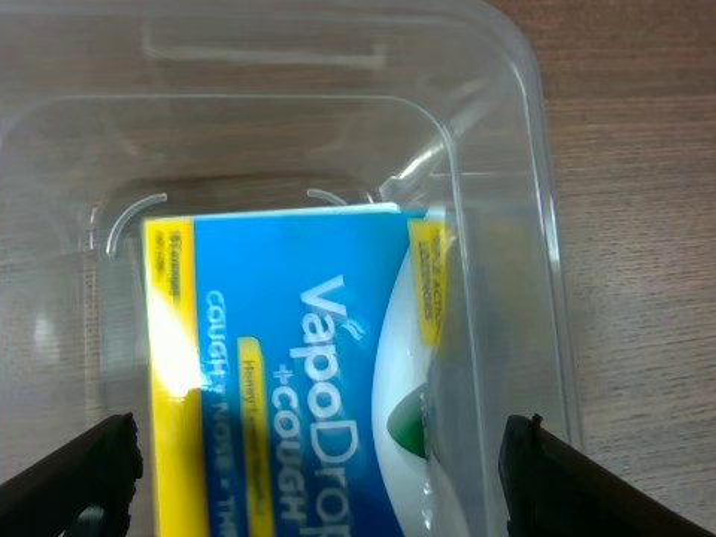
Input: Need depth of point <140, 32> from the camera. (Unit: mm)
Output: ~189 millimetres
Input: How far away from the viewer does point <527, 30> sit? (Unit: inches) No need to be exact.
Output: ~9 inches
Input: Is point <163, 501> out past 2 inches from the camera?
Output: yes
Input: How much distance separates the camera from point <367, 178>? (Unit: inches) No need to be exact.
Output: ~8 inches
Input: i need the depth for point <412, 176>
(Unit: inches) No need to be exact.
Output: ~8 inches
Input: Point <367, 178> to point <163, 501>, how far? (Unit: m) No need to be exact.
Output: ~0.14 metres
